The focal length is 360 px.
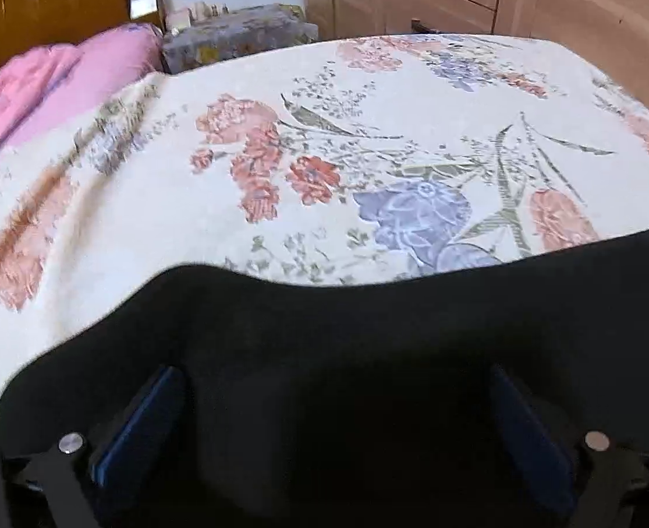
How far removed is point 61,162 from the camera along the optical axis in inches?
8.20

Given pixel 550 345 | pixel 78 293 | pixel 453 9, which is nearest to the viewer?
pixel 550 345

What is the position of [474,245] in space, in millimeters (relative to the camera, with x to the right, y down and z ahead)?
(67, -9, 151)

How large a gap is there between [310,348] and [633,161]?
0.908 feet

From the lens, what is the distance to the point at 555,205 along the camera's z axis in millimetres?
164

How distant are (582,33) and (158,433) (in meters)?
0.558

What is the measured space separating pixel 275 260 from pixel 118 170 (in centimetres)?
13.4

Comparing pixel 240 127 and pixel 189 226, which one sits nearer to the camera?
pixel 189 226

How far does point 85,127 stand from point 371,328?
275 millimetres

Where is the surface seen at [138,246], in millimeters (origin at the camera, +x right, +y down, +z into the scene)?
(-92, -9, 161)

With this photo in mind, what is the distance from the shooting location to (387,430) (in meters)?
0.101

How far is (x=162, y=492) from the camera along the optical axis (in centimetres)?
8.6

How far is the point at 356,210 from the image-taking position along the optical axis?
0.541ft

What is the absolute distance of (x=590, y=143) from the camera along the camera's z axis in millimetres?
201

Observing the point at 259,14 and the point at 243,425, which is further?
the point at 259,14

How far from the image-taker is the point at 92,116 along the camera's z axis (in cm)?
24.2

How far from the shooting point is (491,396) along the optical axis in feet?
0.331

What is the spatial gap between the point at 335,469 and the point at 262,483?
0.075 feet

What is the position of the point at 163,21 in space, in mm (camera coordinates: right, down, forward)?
(-648, -966, 1088)

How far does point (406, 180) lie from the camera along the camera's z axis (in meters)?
0.176

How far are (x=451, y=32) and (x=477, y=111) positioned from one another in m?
0.496

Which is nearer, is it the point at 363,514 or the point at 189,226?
the point at 363,514

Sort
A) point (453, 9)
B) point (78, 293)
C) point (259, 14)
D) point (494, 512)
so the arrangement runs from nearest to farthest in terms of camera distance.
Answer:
point (494, 512) < point (78, 293) < point (453, 9) < point (259, 14)
